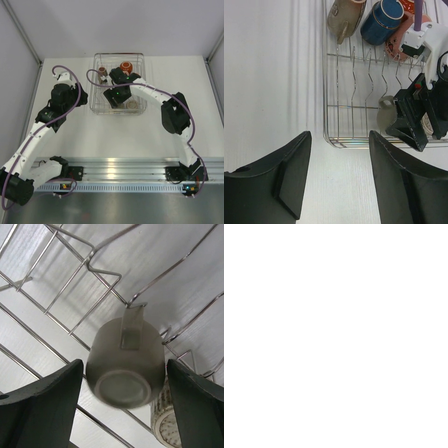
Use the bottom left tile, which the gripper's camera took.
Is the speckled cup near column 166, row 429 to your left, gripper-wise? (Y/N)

N

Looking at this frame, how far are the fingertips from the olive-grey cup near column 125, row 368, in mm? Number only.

23

